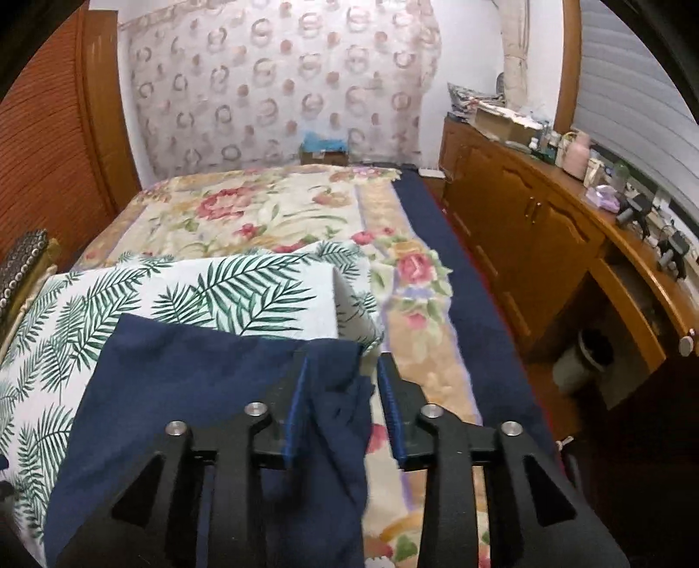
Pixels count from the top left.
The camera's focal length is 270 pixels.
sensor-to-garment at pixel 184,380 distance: 18.3 centimeters
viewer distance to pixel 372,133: 168.4 centimeters
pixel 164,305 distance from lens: 24.6 centimeters
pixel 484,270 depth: 138.5 centimeters
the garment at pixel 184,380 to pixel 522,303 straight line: 130.2 centimeters
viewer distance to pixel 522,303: 105.4 centimeters
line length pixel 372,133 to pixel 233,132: 101.7 centimeters
